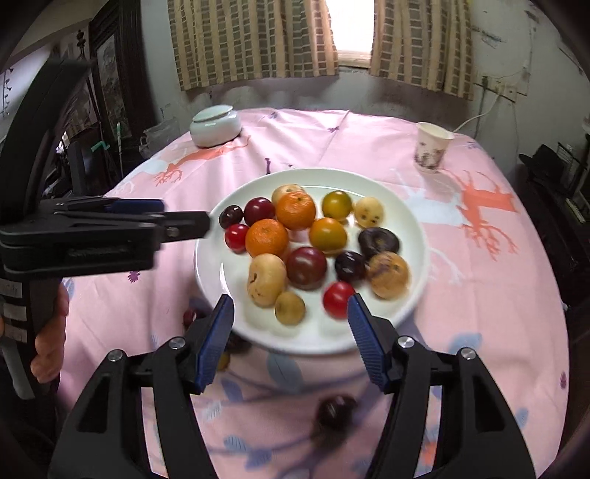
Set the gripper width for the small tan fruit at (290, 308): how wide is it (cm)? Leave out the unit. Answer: 2.9
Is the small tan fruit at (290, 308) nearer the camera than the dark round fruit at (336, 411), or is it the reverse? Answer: dark round fruit
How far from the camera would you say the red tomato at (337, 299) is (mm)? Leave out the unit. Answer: 187
